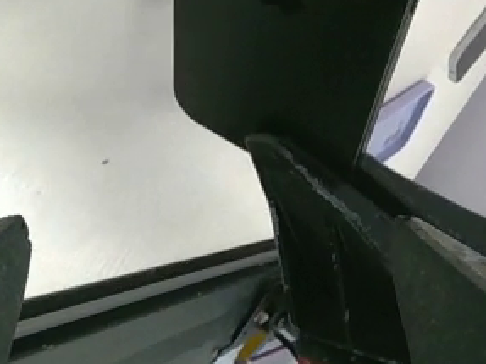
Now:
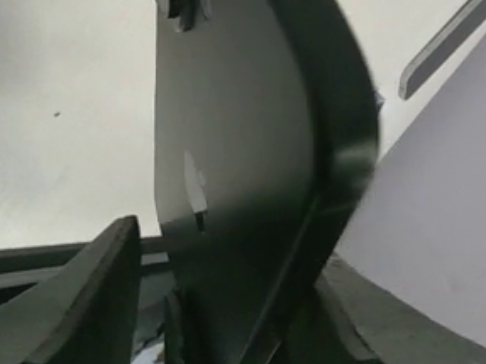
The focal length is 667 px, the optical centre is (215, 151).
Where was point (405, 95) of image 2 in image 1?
[456, 78]
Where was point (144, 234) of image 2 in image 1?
[204, 254]
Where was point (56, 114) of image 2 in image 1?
[105, 161]
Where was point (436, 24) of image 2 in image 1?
[479, 5]
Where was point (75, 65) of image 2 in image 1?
[115, 114]
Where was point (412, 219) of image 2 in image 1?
[477, 200]
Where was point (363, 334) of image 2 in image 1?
on the gripper
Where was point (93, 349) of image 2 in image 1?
on the gripper
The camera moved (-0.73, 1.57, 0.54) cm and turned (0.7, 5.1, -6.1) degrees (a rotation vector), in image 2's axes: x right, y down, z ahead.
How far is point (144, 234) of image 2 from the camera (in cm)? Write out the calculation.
Match in image 1: (204, 254)
Lens distortion: small
With the camera's turn undone = (204, 254) rotated by (-0.7, -5.1, 6.1) degrees = (133, 258)
Disparity in y = 258 - 234 = 24 px
Pixels from centre = 258 - 151 = 107 px
Depth = (focal length * move down - pixels from centre * move ahead) / disparity = (667 * 1.57 - 107 * 0.54) / 24 = (1047.19 - 57.78) / 24 = 989.41 / 24 = 41.2 cm
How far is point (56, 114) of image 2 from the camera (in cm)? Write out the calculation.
Match in image 1: (105, 161)
Lens distortion: small
With the camera's turn undone = (105, 161) rotated by (-0.7, -5.1, 6.1) degrees = (42, 154)
Disparity in y = 154 - 114 = 40 px
Pixels from centre = 154 - 151 = 3 px
Depth = (focal length * move down - pixels from centre * move ahead) / disparity = (667 * 1.57 - 3 * 0.54) / 40 = (1047.19 - 1.62) / 40 = 1045.57 / 40 = 26.1 cm
